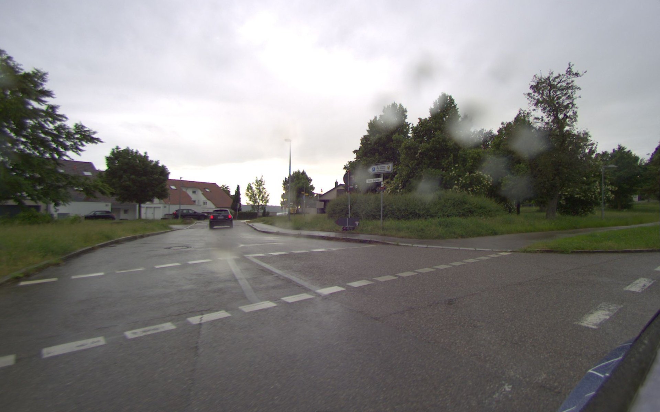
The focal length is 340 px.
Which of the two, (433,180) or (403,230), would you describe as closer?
(403,230)

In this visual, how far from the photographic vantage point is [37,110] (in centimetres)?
1668

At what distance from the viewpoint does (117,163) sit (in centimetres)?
3346

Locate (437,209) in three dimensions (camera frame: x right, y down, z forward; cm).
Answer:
(579, 38, 1772)

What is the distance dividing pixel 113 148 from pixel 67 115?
1895 centimetres

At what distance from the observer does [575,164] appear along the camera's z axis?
21.3 meters

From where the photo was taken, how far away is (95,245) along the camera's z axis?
9620 millimetres

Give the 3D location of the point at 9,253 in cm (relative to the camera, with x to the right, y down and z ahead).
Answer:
(-629, 98, 679)

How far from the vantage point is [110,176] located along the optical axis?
33.8 metres

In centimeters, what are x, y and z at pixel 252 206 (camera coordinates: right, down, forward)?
(-1595, 83, 7453)

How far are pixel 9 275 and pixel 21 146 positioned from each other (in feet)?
58.2

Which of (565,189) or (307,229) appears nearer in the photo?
(307,229)

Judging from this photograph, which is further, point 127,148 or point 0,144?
point 127,148

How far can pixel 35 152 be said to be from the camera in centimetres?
1771

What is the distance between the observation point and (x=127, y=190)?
34.3m

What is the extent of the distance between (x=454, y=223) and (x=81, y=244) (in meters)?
13.5

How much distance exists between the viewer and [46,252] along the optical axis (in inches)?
297

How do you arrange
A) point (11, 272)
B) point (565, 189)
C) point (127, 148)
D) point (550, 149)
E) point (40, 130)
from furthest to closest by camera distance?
point (127, 148) > point (565, 189) > point (550, 149) > point (40, 130) > point (11, 272)

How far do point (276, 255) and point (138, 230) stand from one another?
9.96 meters

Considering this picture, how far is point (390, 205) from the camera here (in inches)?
716

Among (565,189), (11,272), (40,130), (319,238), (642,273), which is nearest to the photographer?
(11,272)

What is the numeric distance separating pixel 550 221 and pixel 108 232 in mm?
20118

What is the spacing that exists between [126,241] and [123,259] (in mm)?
4095
